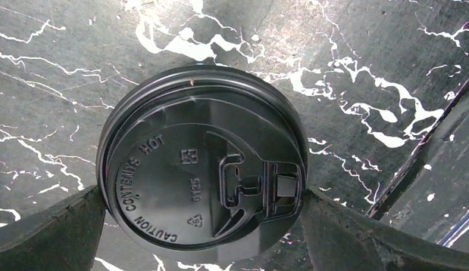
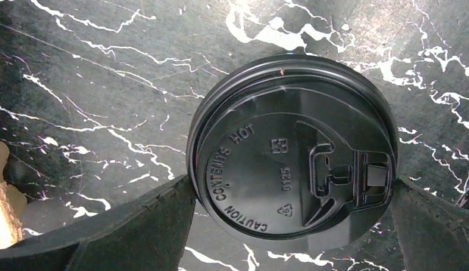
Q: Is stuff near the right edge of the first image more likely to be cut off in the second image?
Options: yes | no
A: yes
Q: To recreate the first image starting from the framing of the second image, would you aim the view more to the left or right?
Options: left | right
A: right
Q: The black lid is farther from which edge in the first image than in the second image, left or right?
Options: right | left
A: right
